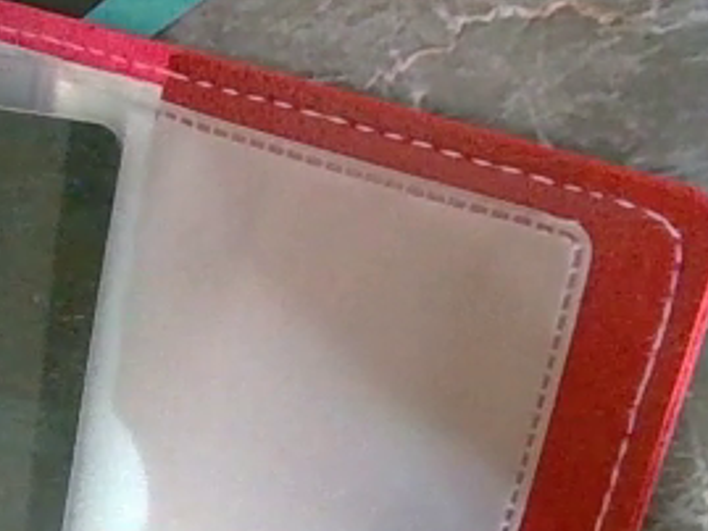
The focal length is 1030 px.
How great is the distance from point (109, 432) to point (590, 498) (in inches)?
2.16

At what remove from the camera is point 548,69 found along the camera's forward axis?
0.10 metres

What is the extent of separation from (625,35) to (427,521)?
53 millimetres

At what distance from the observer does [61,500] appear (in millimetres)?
122

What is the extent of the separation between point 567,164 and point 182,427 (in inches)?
2.03

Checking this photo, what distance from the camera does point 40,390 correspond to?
118 millimetres

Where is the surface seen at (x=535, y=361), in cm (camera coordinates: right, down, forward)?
(1.8, 1.0, 10.2)

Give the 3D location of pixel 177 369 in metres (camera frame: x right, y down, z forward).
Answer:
(-0.019, 0.012, 0.115)

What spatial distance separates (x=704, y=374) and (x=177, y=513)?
2.38 inches

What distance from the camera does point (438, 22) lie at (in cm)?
10.2

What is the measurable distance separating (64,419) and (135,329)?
0.047ft

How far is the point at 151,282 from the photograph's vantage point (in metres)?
0.11

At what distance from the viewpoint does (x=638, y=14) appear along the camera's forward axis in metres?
0.10

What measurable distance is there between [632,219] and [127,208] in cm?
5.4

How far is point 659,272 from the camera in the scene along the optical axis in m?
0.10

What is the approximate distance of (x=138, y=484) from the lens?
11.9cm

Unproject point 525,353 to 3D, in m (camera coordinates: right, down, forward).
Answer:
(0.017, 0.009, 0.102)

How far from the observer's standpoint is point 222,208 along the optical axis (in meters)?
0.11
